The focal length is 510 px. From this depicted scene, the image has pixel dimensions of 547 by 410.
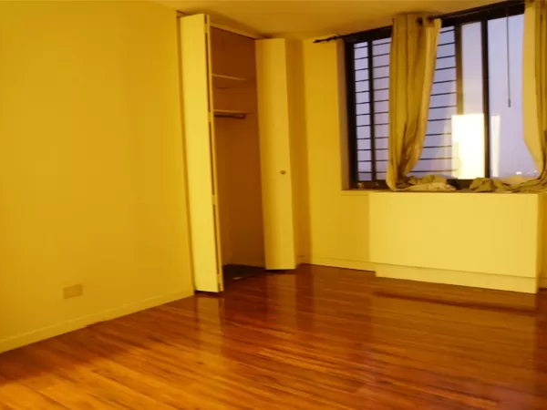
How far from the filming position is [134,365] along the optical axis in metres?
2.98

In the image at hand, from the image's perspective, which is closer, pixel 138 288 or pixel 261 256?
pixel 138 288

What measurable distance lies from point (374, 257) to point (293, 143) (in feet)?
4.69

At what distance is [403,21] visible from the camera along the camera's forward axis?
14.7 ft

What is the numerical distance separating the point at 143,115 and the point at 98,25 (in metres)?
0.71

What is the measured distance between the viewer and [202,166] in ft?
14.3

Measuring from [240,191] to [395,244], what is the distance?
1805 millimetres

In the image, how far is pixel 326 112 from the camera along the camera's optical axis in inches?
210

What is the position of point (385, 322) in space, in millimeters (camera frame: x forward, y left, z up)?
(3515, -772, -810)

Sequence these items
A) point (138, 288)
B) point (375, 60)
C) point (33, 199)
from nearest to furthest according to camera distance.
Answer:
point (33, 199), point (138, 288), point (375, 60)

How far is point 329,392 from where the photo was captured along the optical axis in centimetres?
250

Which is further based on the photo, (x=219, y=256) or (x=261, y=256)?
(x=261, y=256)

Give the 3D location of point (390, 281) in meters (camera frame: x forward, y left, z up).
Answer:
(4.63, -1.07, -0.70)

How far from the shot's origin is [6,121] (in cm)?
321

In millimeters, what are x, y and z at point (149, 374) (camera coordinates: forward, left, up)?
(2847, 680, -927)

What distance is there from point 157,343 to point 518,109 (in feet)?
11.2

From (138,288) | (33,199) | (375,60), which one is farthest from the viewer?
(375,60)

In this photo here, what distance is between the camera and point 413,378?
260 centimetres

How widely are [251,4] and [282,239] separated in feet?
7.33

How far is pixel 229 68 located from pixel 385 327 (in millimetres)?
3234

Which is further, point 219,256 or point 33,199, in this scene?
point 219,256

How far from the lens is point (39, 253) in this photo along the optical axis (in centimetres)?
341

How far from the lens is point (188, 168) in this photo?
4.44 meters
